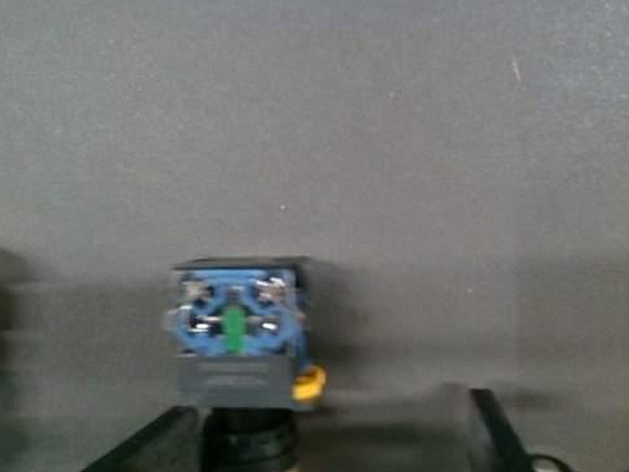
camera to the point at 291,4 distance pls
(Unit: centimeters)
I'd say 15.2 centimeters.

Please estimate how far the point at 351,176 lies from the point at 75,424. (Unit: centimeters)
roughly 12.4 centimeters

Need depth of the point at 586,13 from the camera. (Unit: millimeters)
Looks like 141 millimeters.

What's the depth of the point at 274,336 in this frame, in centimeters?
Roughly 13.5 centimeters.

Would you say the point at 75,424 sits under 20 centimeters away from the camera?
Yes

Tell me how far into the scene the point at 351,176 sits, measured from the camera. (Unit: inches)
6.0 inches, roughly.

